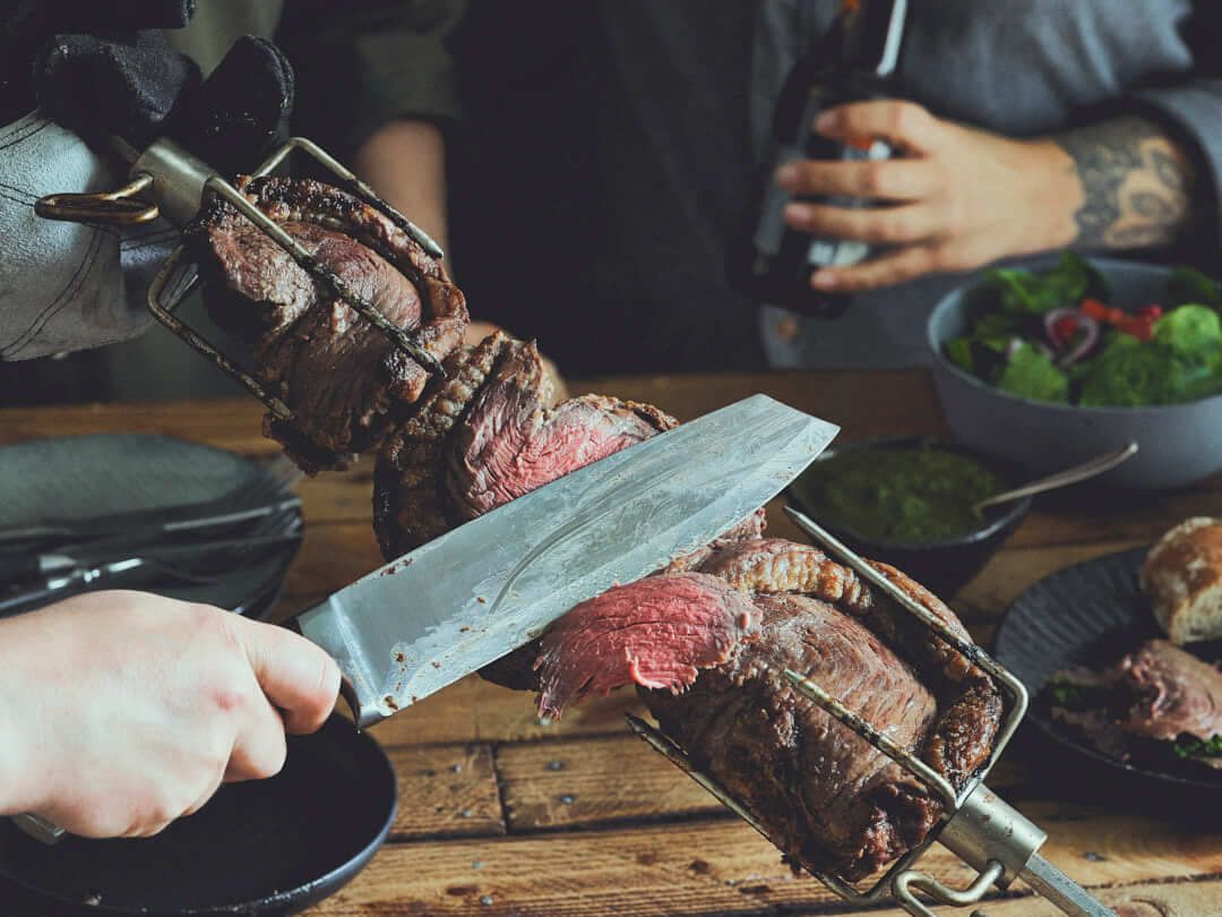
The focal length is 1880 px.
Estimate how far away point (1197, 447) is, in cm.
110.1
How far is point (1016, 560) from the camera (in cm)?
107.9
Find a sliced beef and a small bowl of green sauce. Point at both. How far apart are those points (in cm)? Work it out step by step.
Sliced beef: at (772, 718), depth ≈ 67.8 cm
Small bowl of green sauce: at (912, 505), depth ≈ 103.8 cm
Offset in the image plane ≈ 12.8 cm
Depth offset = 103.8 - 67.8 = 36.0 cm
Total distance = √(offset in the image plane² + depth offset²) = √(12.8² + 36.0²) = 38.2 cm
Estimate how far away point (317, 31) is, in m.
1.293
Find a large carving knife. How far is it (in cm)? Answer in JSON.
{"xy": [556, 553], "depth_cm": 69.7}
